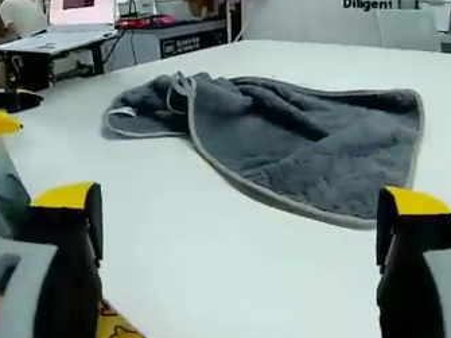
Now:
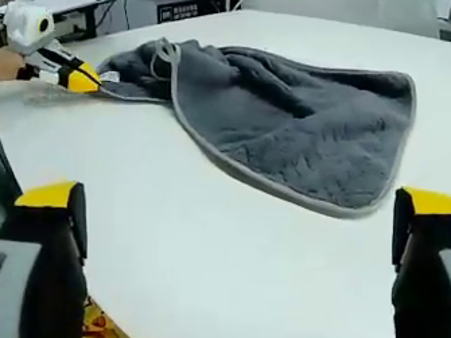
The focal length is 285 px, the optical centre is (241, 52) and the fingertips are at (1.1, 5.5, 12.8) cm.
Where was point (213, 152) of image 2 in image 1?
[235, 179]
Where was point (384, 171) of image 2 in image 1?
[399, 183]
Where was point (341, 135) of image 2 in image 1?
[356, 153]
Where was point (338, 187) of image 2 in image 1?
[359, 202]
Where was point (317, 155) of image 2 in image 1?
[334, 174]
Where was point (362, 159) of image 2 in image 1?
[378, 174]
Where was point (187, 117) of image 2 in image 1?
[206, 148]
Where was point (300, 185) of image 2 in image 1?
[323, 203]
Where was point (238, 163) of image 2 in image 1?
[262, 187]
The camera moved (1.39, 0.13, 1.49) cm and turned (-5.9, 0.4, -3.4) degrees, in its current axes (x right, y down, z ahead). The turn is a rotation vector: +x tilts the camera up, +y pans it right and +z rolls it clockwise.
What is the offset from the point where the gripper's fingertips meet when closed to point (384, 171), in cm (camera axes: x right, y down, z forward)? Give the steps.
Match in image 1: (399, 183)
Lens distortion: too large to triangulate
Estimated depth ≈ 24.5 cm
Right of the camera ≈ 14.5 cm
Down from the camera ≈ 12.2 cm
Offset = (right, down, depth) - fingertips = (14.5, 12.2, 24.5) - (1.1, 5.5, 12.8) = (13.4, 6.7, 11.7) cm
Between the fingers? no
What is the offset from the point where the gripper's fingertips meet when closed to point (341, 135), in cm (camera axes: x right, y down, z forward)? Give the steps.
Match in image 1: (356, 153)
Lens distortion: too large to triangulate
Estimated depth ≈ 30.5 cm
Right of the camera ≈ 11.5 cm
Down from the camera ≈ 9.6 cm
Offset = (right, down, depth) - fingertips = (11.5, 9.6, 30.5) - (1.1, 5.5, 12.8) = (10.4, 4.1, 17.7) cm
Between the fingers? no
